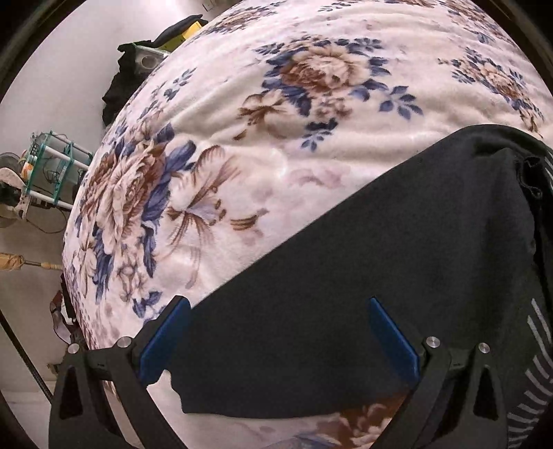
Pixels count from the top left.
Quick one: depth of the floral blanket at pixel [277, 145]? [mm]
=> roughly 181 mm
Which one is closer to the lens, the spot at [294, 289] or the spot at [212, 78], in this image?
=> the spot at [294, 289]
The spot at [436, 184] is how far from the camera? [mm]
=> roughly 129 mm
Please tell me the depth of the spot at [327, 267] as seen from the camera. [mm]
=> roughly 143 mm
Depth reading at the spot at [307, 370]? [mm]
=> roughly 129 mm
For this image, determine the depth of the spot at [444, 195]. [mm]
=> roughly 124 mm
What is the depth value of the spot at [255, 296]? [mm]
=> roughly 153 mm
